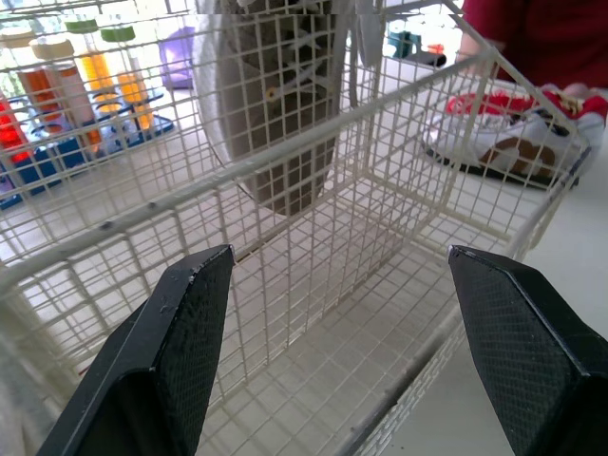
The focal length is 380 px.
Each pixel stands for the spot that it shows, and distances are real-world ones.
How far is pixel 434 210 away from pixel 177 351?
0.879 feet

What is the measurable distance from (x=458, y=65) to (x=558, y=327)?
0.501 feet

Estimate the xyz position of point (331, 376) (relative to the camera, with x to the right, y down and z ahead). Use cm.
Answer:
(1.5, 8.5, 21.5)

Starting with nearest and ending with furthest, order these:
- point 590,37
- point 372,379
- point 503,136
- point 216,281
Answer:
point 216,281 < point 372,379 < point 503,136 < point 590,37

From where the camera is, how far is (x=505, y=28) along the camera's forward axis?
31.07 inches

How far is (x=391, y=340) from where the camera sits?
9.17 inches

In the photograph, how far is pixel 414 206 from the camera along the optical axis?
298mm

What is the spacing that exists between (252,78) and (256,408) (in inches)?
7.17

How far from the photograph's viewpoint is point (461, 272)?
9.6cm

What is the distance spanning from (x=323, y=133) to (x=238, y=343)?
0.511 feet

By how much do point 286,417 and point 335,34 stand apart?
0.215 m

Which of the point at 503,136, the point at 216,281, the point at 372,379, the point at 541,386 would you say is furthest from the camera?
the point at 503,136

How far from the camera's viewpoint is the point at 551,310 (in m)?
0.064

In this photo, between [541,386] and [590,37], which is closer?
[541,386]

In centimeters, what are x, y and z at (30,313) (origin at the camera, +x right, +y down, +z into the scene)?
(-6.7, 2.1, 9.1)

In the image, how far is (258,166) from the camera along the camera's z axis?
11.5 centimetres

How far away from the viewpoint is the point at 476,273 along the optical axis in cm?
8.7

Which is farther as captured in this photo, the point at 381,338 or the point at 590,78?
the point at 590,78

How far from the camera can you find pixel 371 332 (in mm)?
237

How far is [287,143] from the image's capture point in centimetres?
12.1

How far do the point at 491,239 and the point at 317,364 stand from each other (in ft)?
0.610

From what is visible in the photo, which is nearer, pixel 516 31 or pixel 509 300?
pixel 509 300

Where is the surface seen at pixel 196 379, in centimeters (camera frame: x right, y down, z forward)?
(-2.0, 2.8, 7.0)
